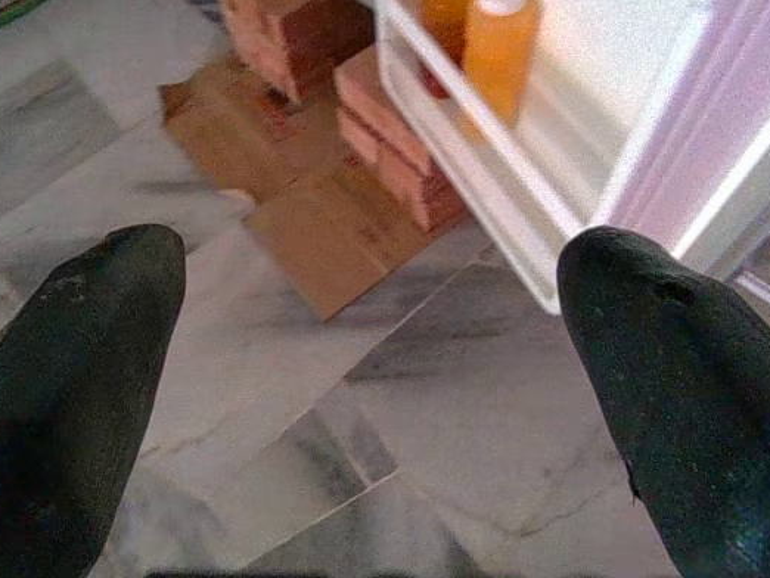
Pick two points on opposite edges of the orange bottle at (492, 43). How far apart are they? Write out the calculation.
True size ≈ 5.9 cm
Endpoints: (466, 37), (532, 52)
Size in the image = √((532 − 466)² + (52 − 37)²) = 68 px
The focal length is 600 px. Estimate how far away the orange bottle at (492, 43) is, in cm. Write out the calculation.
Distance from the camera = focal length × true size ÷ size in the image = 600 × 5.9 ÷ 68 = 52.1 cm
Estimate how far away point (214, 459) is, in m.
0.783
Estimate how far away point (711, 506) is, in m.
0.063
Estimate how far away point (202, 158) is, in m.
1.036
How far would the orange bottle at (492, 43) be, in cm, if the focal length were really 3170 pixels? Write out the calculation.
Distance from the camera = focal length × true size ÷ size in the image = 3170 × 5.9 ÷ 68 = 275.0 cm
